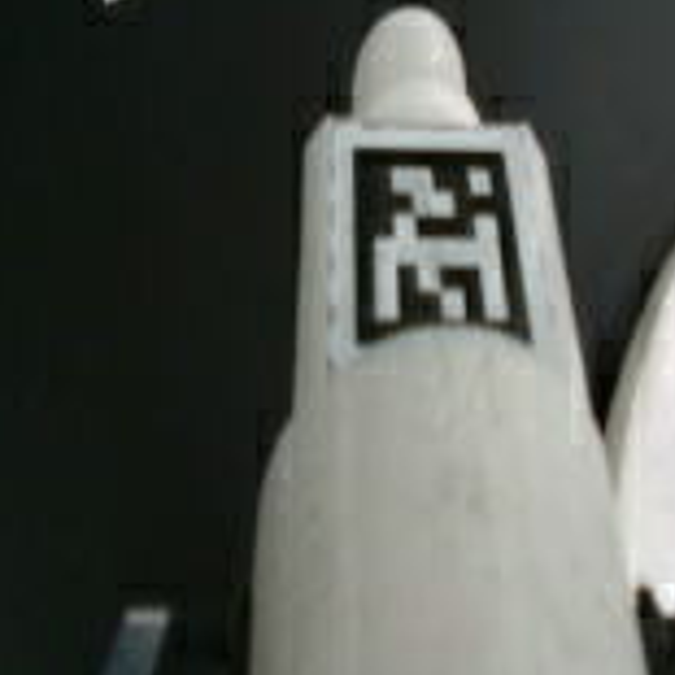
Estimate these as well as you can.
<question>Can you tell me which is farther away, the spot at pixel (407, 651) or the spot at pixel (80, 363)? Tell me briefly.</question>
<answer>I think the spot at pixel (80, 363).</answer>
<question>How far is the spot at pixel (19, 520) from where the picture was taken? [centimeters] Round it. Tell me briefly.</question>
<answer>The spot at pixel (19, 520) sits about 18 cm away.</answer>
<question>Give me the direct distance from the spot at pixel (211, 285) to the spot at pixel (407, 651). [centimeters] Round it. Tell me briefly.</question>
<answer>I get 13 cm.</answer>
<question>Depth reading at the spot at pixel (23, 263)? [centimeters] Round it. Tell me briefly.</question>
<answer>Approximately 19 cm.</answer>
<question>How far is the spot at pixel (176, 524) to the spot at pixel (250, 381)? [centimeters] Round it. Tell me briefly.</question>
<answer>Roughly 3 cm in a straight line.</answer>
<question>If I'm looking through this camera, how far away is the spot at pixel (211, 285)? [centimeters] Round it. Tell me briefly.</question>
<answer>About 19 cm from the camera.</answer>
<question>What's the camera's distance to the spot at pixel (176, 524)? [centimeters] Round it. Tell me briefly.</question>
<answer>Maybe 18 cm.</answer>
